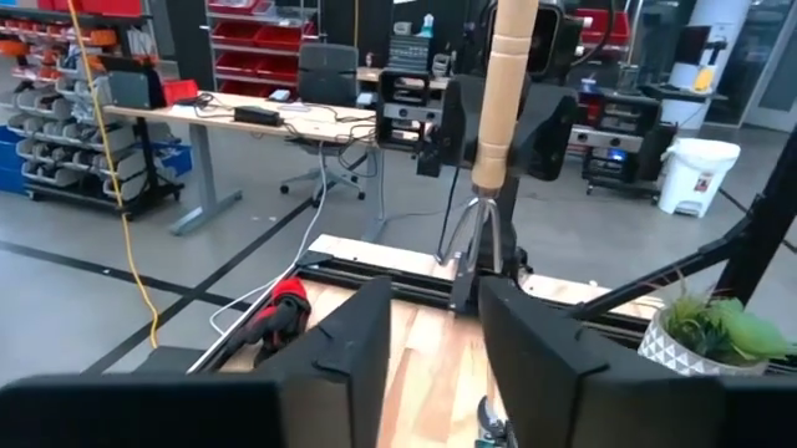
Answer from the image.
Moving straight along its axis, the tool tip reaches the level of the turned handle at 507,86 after 97 millimeters.
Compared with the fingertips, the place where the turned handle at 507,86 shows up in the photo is higher.
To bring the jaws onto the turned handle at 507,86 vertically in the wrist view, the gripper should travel 53 millimeters up.
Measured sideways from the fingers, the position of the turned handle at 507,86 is 38 millimeters to the right.
